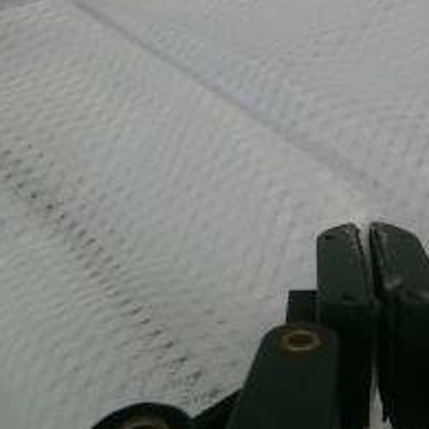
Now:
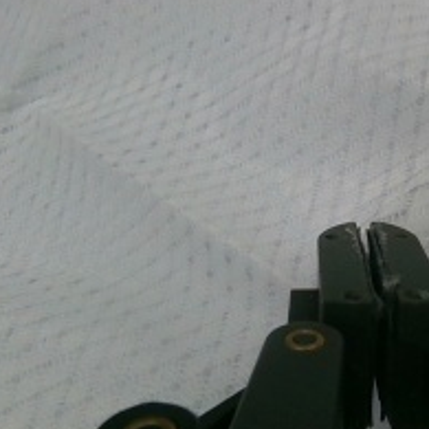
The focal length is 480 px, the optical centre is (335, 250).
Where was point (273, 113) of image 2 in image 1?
out of view
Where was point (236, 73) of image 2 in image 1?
[425, 74]
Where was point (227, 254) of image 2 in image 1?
[426, 214]
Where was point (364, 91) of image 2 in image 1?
out of view
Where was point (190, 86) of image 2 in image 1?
[386, 82]
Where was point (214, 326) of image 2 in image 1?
hidden
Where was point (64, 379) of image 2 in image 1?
hidden
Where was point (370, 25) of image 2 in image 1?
out of view
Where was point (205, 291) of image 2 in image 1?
hidden
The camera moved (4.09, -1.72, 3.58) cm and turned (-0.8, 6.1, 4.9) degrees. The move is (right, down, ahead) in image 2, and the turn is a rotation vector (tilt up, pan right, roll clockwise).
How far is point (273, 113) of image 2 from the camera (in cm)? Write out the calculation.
Match in image 1: out of view, so can't triangulate
Estimated depth ~ 14.5 cm
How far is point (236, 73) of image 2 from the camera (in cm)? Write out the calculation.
Match in image 1: (425, 74)
Lens distortion: small
Corrected for the turn = (425, 74) rotated by (0.8, -6.1, -4.9) degrees = (358, 64)
Parallax in x = 358 - 236 = 122 px
Pixels from centre = 358 - 335 = 23 px
Depth = (focal length * move right - pixels from centre * move ahead) / parallax = (480 * 4.09 - 23 * 3.58) / 122 = (1963.2 - 82.34) / 122 = 1880.86 / 122 = 15.4 cm
